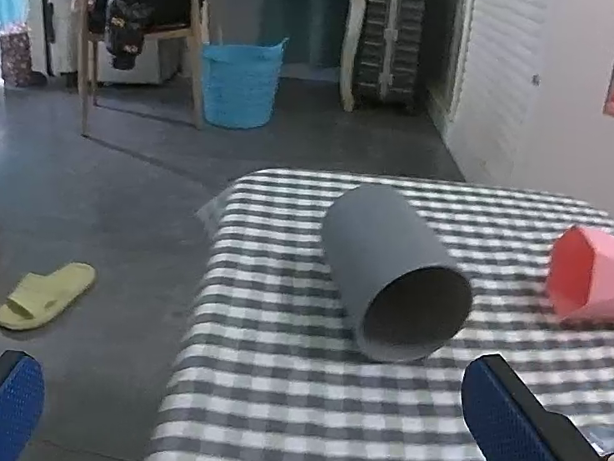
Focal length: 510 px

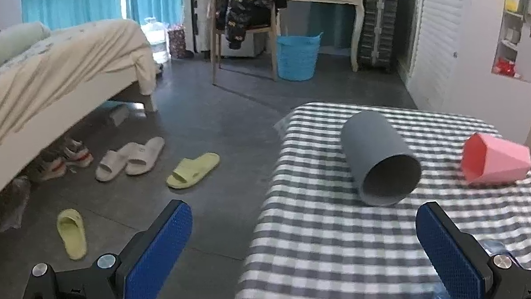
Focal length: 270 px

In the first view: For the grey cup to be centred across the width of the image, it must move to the left.
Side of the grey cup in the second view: right.
